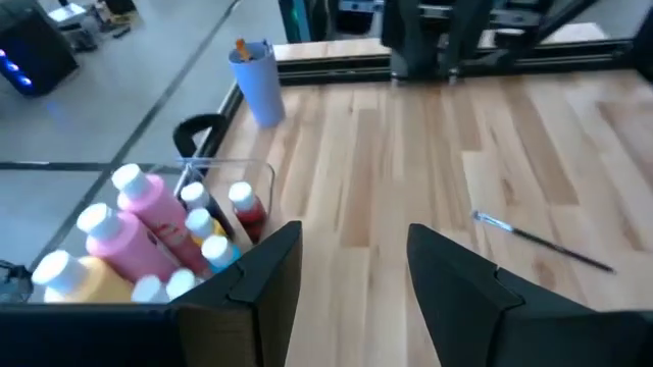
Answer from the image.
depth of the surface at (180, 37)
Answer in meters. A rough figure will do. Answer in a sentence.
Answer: In camera coordinates, the surface at (180, 37) has a depth of 3.02 meters.
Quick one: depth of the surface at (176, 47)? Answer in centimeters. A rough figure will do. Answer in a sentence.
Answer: The camera is separated from the surface at (176, 47) by 290 centimeters.
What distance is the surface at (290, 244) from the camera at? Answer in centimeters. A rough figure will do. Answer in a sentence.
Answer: In this image, the depth of the surface at (290, 244) is roughly 9 centimeters.
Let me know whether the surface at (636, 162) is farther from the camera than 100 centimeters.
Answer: no
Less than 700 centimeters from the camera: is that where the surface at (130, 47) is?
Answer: yes
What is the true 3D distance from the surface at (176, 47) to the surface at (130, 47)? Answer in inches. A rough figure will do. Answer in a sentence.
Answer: A straight line from the surface at (176, 47) to the surface at (130, 47) would be 21 inches long.
